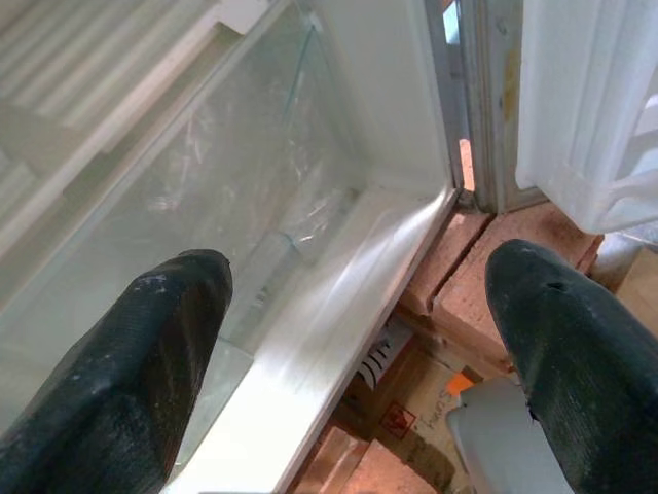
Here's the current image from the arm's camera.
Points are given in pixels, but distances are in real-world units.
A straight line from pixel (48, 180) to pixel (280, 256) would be 8.1 inches long.
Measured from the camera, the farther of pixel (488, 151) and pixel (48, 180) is pixel (488, 151).
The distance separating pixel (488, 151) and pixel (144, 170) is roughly 10.5 inches.
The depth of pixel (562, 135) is 10.7 inches.
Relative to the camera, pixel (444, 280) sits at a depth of 16.5 inches.
